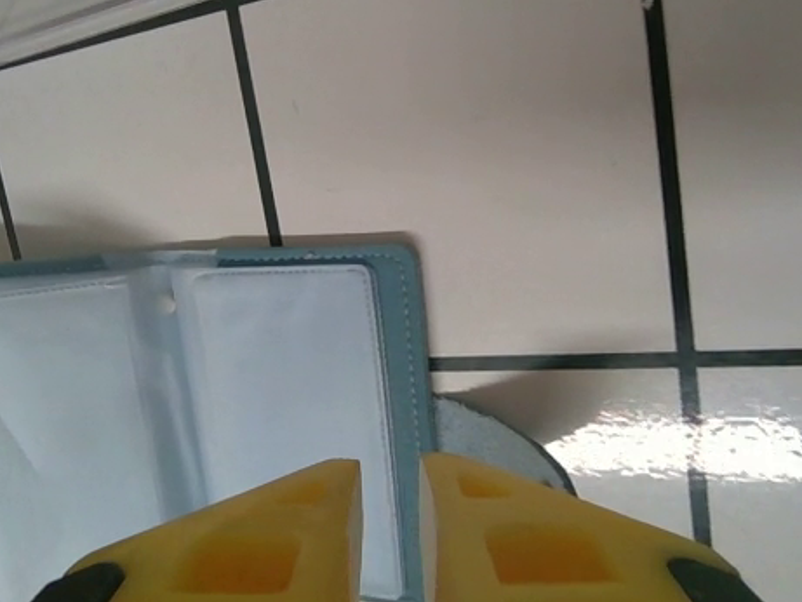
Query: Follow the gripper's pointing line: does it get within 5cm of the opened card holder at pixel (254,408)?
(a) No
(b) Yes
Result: (a)
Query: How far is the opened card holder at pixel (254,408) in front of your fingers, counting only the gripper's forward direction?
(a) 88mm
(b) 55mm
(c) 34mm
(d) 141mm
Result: (a)
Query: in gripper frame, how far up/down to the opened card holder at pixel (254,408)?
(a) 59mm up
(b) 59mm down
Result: (b)
